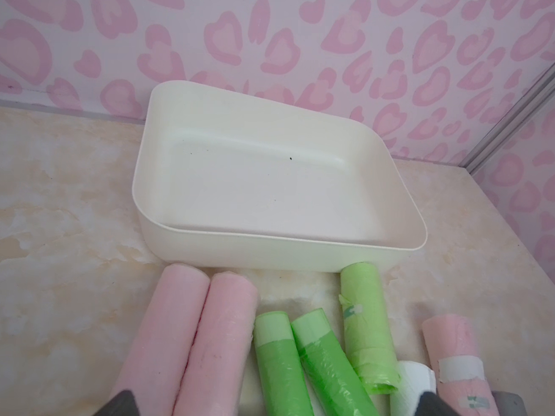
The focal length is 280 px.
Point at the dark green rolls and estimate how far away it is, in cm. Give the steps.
Location: (295, 388)
Endpoints: (267, 411), (311, 404)
Apparent size = √((311 - 267)² + (411 - 404)²) = 45 px
Physical size ≈ 3.8 cm
Depth = focal length · physical size / apparent size = 280 · 3.8 / 45 = 23.6 cm
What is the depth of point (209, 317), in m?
0.261
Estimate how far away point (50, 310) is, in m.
0.265
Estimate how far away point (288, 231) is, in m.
0.400
